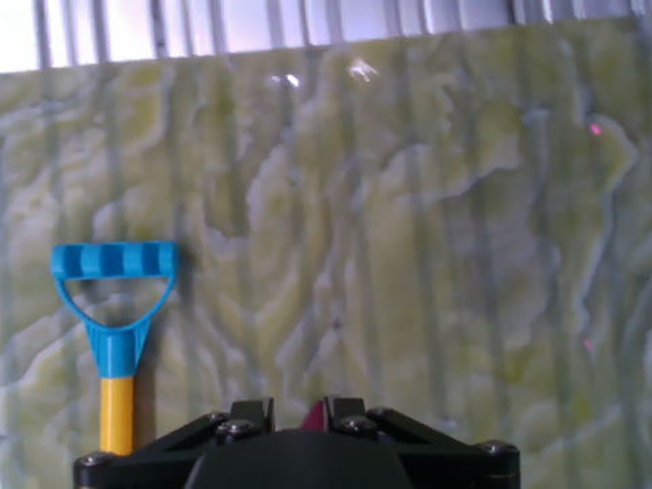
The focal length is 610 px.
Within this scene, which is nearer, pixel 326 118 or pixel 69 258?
pixel 69 258

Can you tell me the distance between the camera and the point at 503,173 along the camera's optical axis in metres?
0.408

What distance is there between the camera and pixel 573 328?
1.324 feet

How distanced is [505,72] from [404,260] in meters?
0.142

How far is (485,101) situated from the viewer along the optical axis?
0.411 m

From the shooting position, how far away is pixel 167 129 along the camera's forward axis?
0.408m

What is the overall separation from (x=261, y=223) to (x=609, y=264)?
0.228 metres

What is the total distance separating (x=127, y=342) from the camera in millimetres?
384

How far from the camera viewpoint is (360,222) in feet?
1.334

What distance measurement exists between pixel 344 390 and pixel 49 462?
0.646ft

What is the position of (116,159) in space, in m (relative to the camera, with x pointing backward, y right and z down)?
(-0.407, -0.140, -0.057)

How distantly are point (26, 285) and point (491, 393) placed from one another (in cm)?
31.2

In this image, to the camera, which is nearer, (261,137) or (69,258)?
(69,258)

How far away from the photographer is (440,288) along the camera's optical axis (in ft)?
1.327

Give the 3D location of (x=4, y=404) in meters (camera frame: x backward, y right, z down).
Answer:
(-0.399, -0.210, 0.104)

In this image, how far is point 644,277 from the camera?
0.406 metres

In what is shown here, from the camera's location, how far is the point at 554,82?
1.351 feet

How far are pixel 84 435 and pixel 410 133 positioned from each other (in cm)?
29.1

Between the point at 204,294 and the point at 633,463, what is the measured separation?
29.6 cm

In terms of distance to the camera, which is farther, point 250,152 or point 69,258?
point 250,152

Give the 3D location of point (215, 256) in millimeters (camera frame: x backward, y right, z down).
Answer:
(-404, -73, 8)
